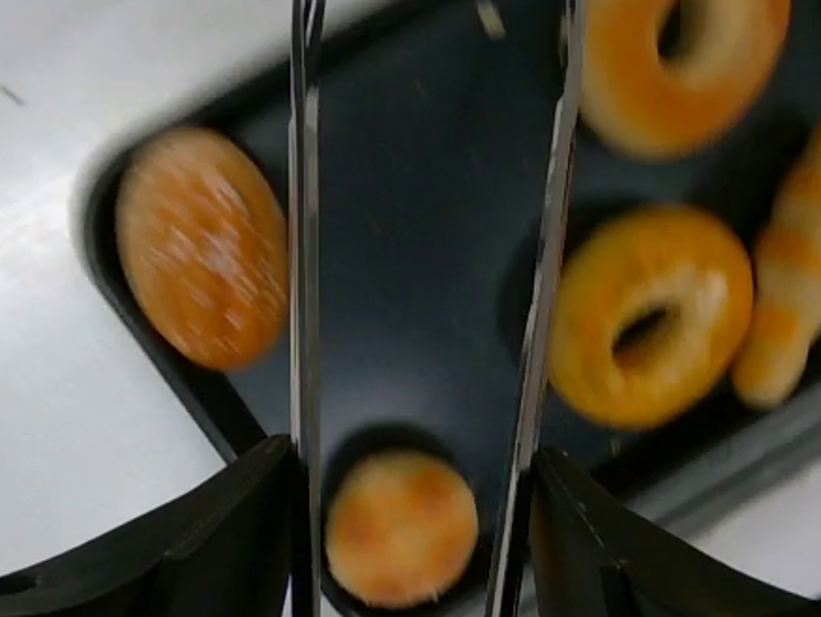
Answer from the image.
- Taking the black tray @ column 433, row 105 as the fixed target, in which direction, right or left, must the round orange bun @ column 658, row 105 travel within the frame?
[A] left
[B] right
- [A]
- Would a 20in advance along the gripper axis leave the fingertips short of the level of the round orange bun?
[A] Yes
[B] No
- [B]
